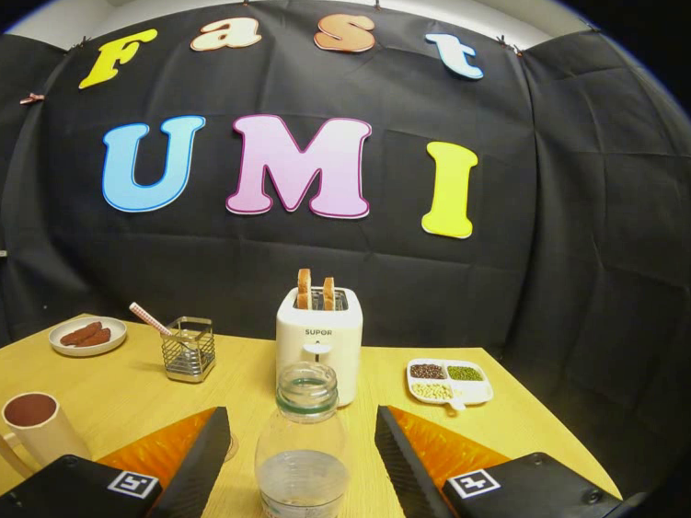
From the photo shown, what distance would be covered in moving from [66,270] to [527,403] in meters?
1.29

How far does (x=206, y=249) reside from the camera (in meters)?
0.69

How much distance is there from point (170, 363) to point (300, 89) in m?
0.81

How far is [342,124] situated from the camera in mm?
716

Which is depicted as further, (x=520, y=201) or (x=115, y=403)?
(x=520, y=201)

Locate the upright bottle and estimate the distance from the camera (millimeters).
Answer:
(301,463), 122 millimeters

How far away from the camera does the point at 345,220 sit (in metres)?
0.72

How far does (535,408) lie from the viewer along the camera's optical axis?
1.261 feet

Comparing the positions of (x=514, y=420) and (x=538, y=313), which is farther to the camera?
(x=538, y=313)

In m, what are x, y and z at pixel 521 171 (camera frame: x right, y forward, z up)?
(0.562, 0.803, 0.330)

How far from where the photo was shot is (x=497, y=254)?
0.80m

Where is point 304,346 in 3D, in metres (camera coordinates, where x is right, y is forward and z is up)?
(-0.052, 0.372, -0.129)

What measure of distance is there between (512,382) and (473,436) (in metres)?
0.22

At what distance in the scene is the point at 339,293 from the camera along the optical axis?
0.54 m

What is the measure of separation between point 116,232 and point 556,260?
1.27 m

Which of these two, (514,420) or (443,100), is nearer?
(514,420)

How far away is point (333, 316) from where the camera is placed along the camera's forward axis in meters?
0.39

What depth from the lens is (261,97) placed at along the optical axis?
689mm
